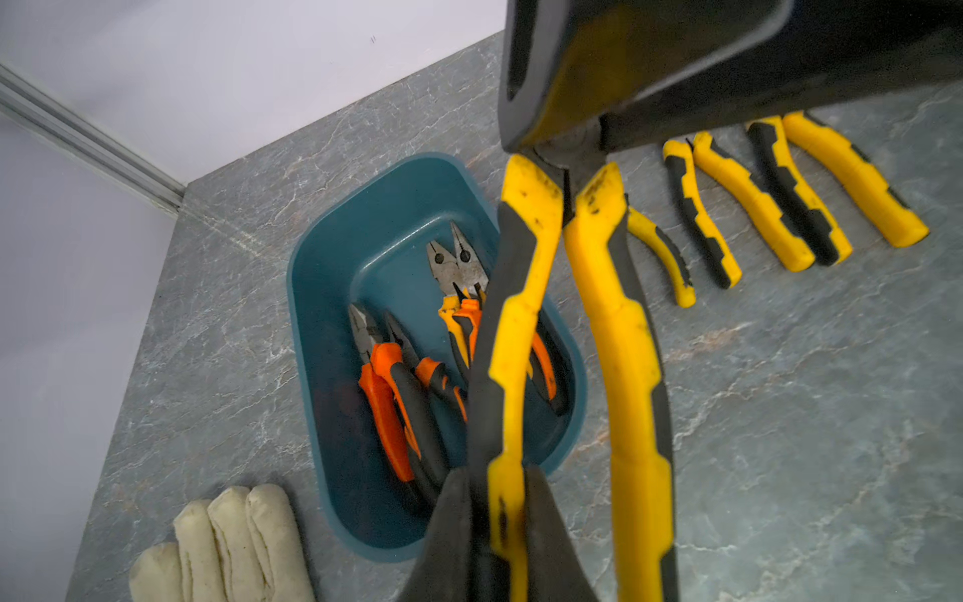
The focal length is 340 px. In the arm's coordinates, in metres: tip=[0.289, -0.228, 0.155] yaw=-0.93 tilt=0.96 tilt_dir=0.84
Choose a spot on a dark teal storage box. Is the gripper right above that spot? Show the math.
Dark teal storage box: pixel (322, 322)
Going straight down, the gripper lands at: (547, 482)
Error right in the picture ~ -0.164 m
Error up in the picture ~ 0.106 m
Picture right, in the arm's axes = (cos(yaw), sin(yaw)) = (cos(-0.93), sin(-0.93)) = (0.598, -0.802)
Picture up, in the arm's axes = (-sin(yaw), cos(yaw)) = (0.802, 0.598)
Move = error right * picture right + error up * picture up = -0.164 * (0.598, -0.802) + 0.106 * (0.802, 0.598) = (-0.013, 0.195) m
New position = tip + move = (0.289, -0.228) + (-0.013, 0.195) = (0.276, -0.033) m
Length of the move = sqrt((-0.013)**2 + 0.195**2) = 0.195 m
Lined up (within 0.02 m)? 0.195 >= 0.02, so no
